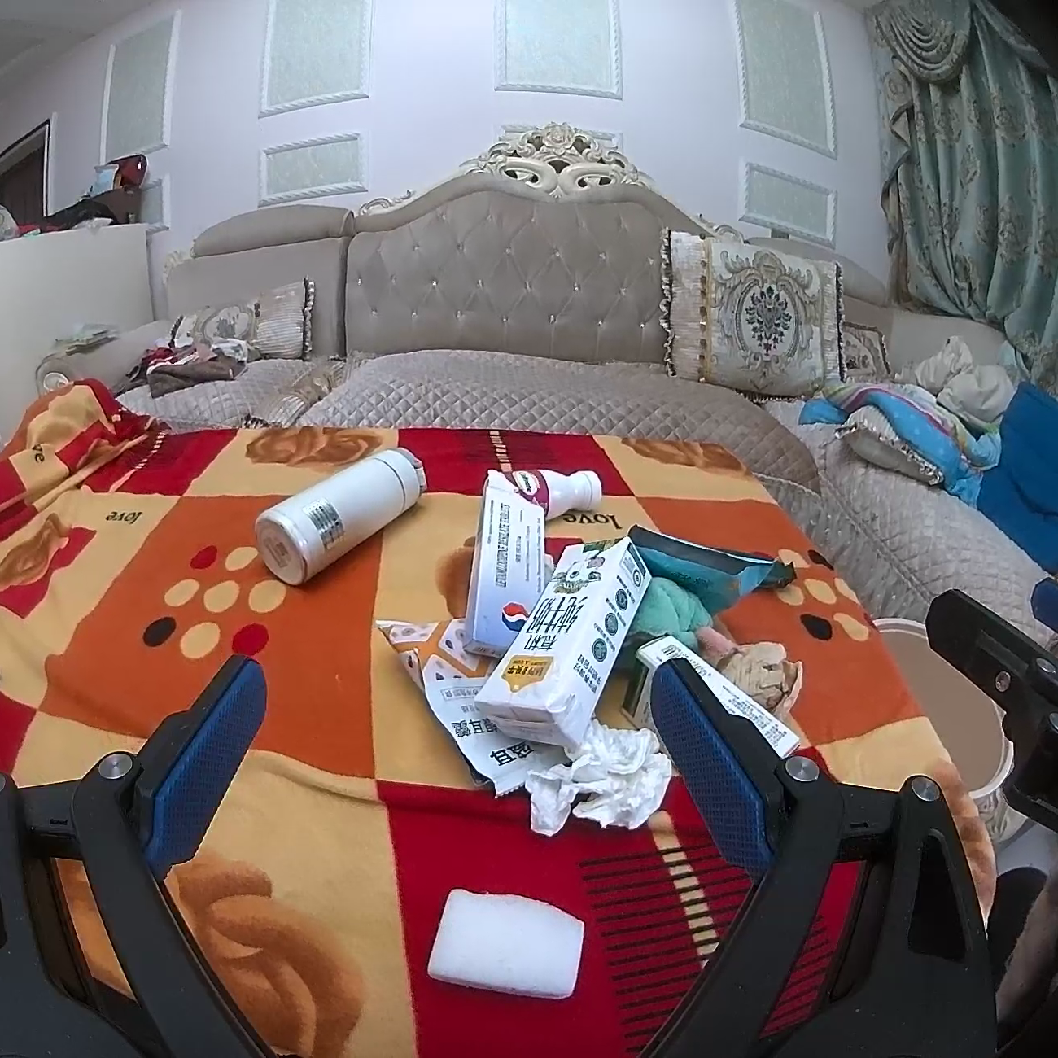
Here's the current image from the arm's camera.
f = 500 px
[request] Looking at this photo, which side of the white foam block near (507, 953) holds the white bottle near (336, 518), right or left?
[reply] left
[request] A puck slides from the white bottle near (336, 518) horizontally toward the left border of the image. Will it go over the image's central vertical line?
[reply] no
